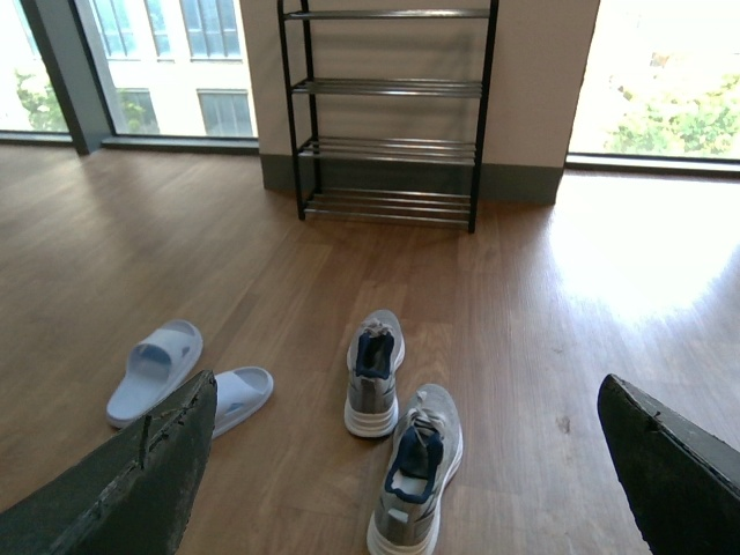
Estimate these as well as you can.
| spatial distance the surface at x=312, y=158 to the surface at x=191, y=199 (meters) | 0.42 |
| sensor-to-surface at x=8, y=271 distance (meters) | 1.14 |
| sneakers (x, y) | x=372, y=372 |
